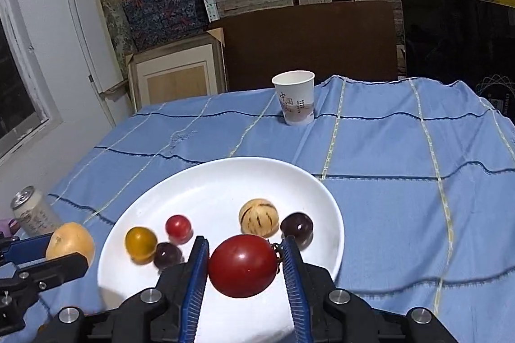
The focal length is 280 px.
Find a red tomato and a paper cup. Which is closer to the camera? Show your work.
Red tomato: at (243, 264), depth ≈ 10.8 cm
Paper cup: at (295, 85), depth ≈ 42.5 cm
Comparison: 10.8 < 42.5
Answer: red tomato
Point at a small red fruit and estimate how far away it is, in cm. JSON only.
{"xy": [178, 225], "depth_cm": 29.6}
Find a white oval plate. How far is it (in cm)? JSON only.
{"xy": [211, 193], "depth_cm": 35.7}
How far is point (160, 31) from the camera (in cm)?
145.5
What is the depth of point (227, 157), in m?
0.45
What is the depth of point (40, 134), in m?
1.13
